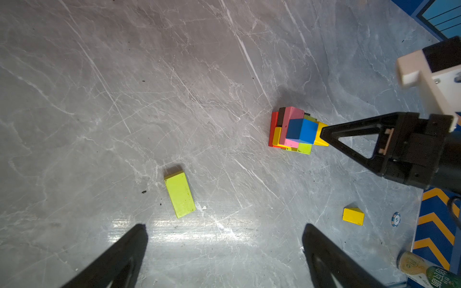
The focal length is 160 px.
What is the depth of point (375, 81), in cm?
40.0
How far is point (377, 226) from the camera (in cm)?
44.3
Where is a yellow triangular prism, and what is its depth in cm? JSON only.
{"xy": [353, 216], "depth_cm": 38.2}
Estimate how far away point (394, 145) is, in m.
0.165
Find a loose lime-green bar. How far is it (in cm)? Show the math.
Location: (179, 195)
Edge pixels: (173, 174), (186, 214)
Span in the image = √((186 − 173)² + (214 − 174)²) = 42 px
Physical span ≈ 6.2 cm
Depth = focal length × physical span / span in the image = 160 × 6.2 / 42 = 23.6 cm
